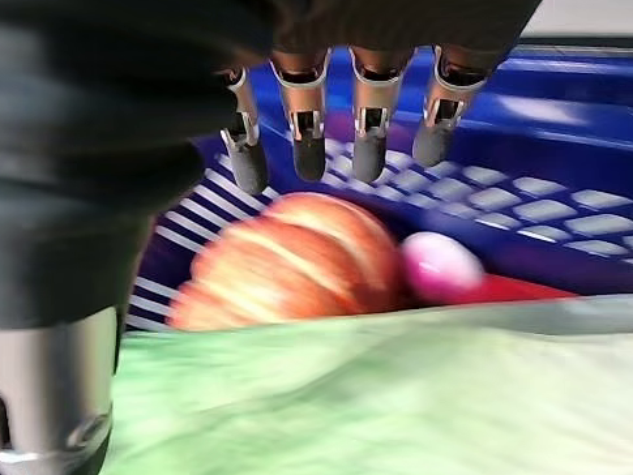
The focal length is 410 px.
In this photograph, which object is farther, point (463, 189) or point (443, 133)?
point (463, 189)

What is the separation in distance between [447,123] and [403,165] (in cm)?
12.0

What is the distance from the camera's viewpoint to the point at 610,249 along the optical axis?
0.223 meters

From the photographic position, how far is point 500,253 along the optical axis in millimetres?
287

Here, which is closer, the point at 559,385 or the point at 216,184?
the point at 559,385

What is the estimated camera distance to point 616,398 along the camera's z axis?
16.7 centimetres

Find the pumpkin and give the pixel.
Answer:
(293,265)

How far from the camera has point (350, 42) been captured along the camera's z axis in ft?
0.278

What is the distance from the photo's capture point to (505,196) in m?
0.238

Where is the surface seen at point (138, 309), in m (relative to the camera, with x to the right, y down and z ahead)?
(-0.159, 0.066, 0.377)

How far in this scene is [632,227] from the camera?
0.663ft

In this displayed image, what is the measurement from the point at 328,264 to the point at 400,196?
0.074 m

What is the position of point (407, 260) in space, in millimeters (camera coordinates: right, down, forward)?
(72, 18, 322)

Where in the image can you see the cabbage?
[436, 448]

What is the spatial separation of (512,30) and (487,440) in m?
0.162

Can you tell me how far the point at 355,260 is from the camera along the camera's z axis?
29.3cm

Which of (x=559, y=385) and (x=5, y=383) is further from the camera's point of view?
(x=559, y=385)

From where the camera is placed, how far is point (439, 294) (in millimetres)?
313

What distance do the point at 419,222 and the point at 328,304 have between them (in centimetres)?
10.0
